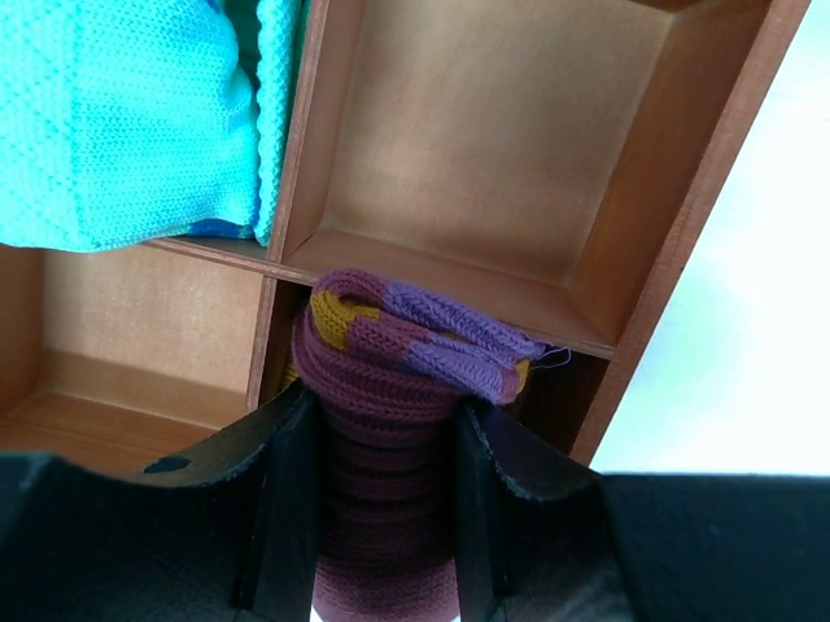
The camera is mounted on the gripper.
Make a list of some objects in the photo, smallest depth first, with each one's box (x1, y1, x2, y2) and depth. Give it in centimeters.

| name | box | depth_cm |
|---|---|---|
| turquoise knitted garment | [0, 0, 300, 251] | 9.2 |
| wooden compartment box | [0, 0, 809, 469] | 15.1 |

